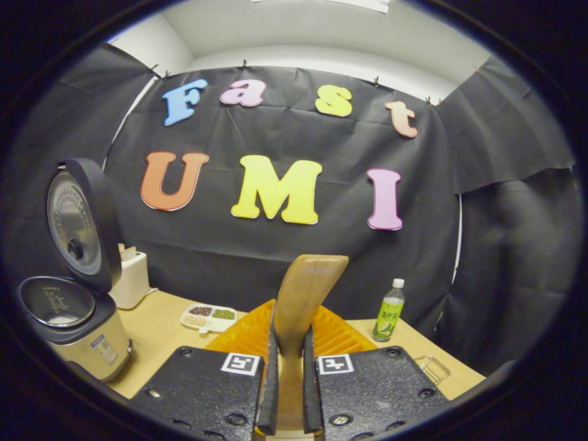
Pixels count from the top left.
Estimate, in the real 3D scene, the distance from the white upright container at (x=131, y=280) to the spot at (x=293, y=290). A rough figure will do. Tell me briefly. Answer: About 57 cm apart.
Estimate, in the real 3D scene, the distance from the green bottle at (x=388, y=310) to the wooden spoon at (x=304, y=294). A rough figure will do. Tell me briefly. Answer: About 47 cm apart.
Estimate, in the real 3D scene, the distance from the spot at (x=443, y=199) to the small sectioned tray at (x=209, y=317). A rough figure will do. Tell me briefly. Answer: About 113 cm apart.
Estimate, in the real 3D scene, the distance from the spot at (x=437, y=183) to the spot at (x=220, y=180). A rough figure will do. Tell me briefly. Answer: About 103 cm apart.
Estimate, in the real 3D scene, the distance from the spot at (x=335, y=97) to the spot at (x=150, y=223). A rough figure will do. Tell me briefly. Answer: About 112 cm apart.
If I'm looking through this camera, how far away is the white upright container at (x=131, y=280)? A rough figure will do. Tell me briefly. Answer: 39 cm from the camera.
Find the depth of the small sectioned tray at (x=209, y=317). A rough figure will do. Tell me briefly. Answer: 46 cm, roughly.
